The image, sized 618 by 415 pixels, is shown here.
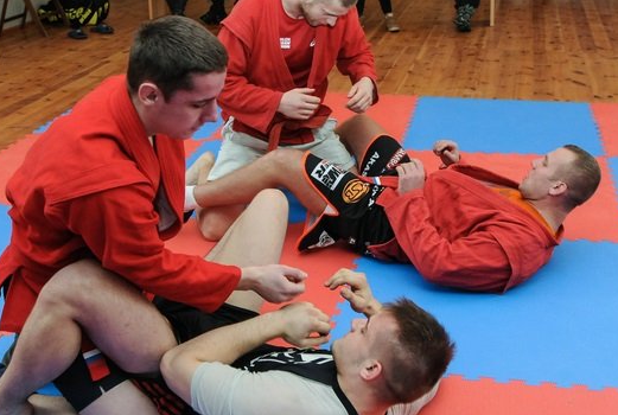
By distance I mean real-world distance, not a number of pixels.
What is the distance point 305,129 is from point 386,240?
73cm

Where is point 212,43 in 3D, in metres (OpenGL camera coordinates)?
(-0.22, 0.38, -2.14)

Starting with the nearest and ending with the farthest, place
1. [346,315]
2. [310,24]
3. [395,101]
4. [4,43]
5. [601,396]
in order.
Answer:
[601,396], [346,315], [310,24], [395,101], [4,43]

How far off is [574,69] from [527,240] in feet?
12.9

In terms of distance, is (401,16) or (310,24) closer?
(310,24)

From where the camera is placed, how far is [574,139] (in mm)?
5034

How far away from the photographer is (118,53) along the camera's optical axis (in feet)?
24.8

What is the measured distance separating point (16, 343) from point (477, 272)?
1.58 m

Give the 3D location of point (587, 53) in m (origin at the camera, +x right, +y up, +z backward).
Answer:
(2.23, 1.23, -7.33)

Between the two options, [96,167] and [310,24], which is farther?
[310,24]

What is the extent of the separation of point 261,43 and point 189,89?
1.78m

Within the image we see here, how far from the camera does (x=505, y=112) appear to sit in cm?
561

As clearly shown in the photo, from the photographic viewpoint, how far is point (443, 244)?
10.6 feet

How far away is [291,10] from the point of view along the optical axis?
385 cm

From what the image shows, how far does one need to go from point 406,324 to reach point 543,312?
1.18m

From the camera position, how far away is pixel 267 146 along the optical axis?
3.99 meters

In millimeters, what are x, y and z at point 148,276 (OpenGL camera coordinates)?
(-377, -163, -2216)

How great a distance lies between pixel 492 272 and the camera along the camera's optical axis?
322 centimetres

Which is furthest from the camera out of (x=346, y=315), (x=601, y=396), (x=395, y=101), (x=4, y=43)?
(x=4, y=43)

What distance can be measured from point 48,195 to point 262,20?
1.92 meters

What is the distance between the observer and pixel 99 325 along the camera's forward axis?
225cm

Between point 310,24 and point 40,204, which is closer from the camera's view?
point 40,204

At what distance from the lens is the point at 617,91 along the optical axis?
20.0 ft
